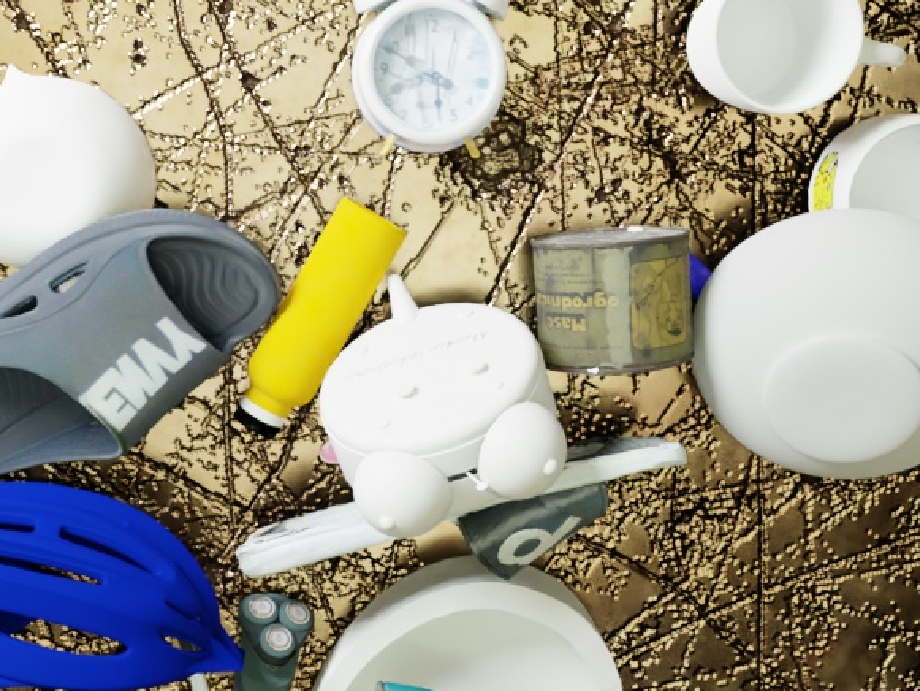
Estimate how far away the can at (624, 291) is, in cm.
82.9
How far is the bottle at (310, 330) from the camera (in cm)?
84.4
